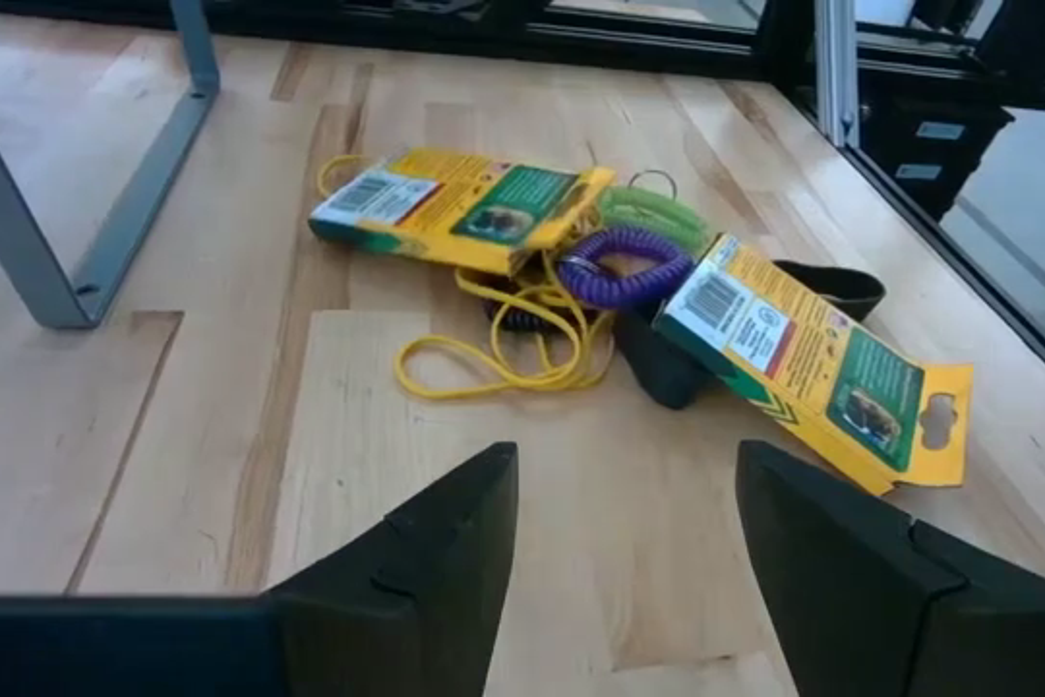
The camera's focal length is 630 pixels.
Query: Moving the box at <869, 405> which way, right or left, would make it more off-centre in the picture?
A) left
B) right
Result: B
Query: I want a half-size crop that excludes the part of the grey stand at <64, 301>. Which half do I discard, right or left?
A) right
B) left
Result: B
